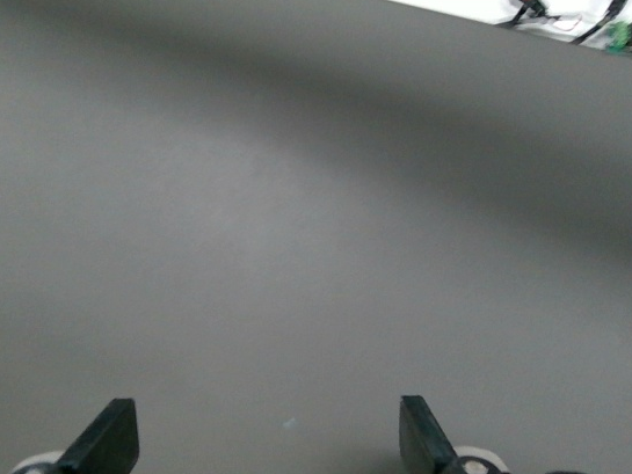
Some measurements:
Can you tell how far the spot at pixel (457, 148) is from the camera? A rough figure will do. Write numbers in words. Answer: forty-eight centimetres
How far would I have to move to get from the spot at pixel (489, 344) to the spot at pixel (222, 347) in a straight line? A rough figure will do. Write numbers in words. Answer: twenty-eight centimetres
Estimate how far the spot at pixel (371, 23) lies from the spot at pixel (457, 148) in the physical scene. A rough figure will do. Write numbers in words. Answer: seventeen centimetres
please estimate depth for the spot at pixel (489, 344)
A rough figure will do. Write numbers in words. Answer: forty-five centimetres
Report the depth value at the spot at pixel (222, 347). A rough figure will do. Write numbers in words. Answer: forty-seven centimetres
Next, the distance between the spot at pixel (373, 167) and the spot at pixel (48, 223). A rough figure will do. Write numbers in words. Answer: thirty-eight centimetres
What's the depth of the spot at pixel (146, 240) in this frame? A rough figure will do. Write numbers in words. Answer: fifty centimetres
